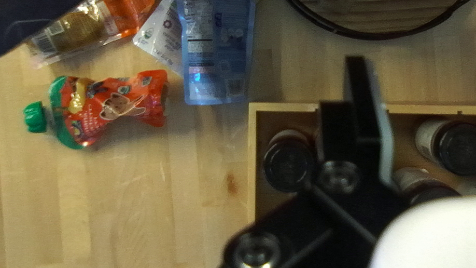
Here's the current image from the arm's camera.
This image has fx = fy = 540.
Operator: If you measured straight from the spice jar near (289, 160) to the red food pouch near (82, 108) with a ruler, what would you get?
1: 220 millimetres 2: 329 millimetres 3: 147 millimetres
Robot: 1
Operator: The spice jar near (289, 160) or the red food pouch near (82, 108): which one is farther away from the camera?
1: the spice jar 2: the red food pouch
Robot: 2
